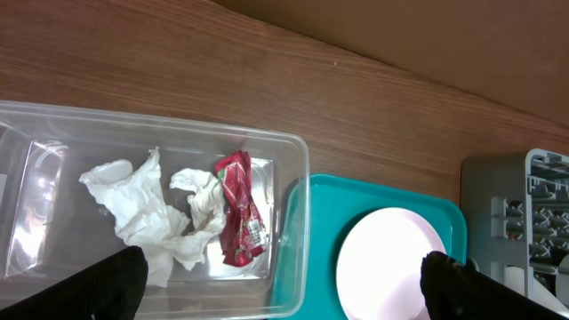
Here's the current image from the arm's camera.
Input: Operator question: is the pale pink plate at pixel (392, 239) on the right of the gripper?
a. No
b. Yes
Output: b.
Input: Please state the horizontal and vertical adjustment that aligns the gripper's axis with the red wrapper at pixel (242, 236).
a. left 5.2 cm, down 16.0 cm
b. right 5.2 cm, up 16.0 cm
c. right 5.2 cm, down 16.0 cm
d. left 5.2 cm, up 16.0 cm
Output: a.
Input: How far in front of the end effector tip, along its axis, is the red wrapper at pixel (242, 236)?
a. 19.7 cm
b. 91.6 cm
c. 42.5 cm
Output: a.
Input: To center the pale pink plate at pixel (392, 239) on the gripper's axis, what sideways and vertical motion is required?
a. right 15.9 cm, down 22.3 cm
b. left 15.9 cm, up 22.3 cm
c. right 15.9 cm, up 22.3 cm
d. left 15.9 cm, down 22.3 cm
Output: a.
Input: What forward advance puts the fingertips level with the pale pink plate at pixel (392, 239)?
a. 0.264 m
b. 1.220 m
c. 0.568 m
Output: a.
